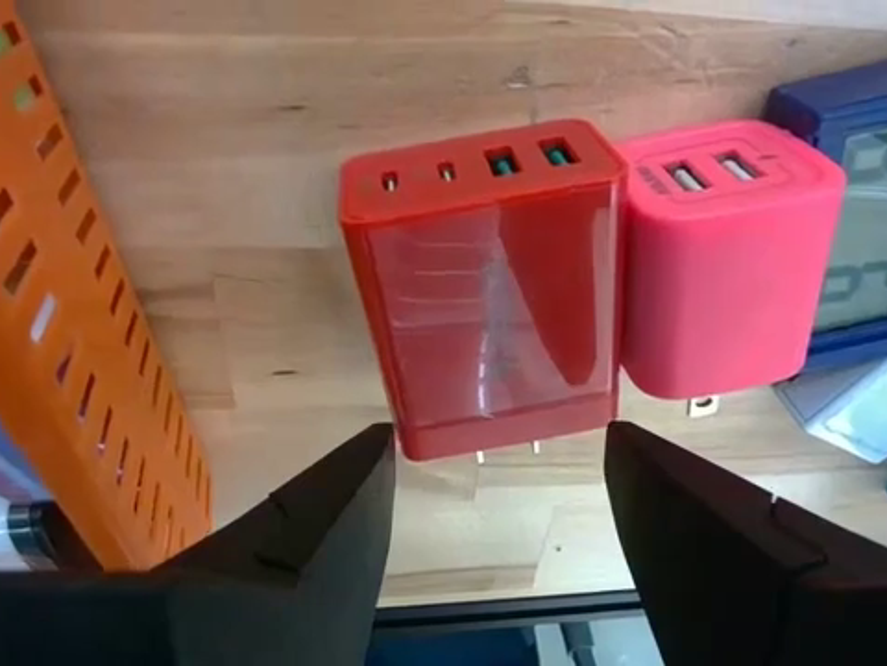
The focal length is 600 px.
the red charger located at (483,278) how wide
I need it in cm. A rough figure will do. 4 centimetres
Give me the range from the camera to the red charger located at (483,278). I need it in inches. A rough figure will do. 4 inches
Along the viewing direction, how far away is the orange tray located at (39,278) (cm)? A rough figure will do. 8 centimetres
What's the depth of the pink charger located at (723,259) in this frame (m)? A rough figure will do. 0.09 metres
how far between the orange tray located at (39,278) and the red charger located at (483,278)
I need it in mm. 62 millimetres
